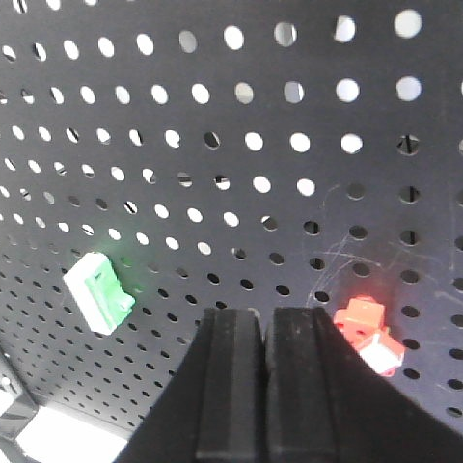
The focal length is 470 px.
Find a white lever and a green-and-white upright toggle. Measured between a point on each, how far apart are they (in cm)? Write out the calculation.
White lever: pixel (379, 354), depth ≈ 17.8 cm
Green-and-white upright toggle: pixel (97, 292), depth ≈ 22.5 cm
Gap across the image ≈ 12.2 cm
Depth gap = 22.5 - 17.8 = 4.7 cm
Total distance = √(gap across the image² + depth gap²) = √(12.2² + 4.7²) = 13.1 cm
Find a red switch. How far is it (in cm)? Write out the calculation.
Location: (368, 333)
Opposite edges: (348, 304), (401, 364)
Size in pixels = √((401 - 348)² + (364 - 304)²) = 80 px
Physical size ≈ 3.0 cm
Depth = focal length · physical size / size in pixels = 470 · 3.0 / 80 = 17.6 cm
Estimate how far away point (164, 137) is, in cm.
17.2
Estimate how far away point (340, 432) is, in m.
0.07
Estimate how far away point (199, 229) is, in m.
0.19
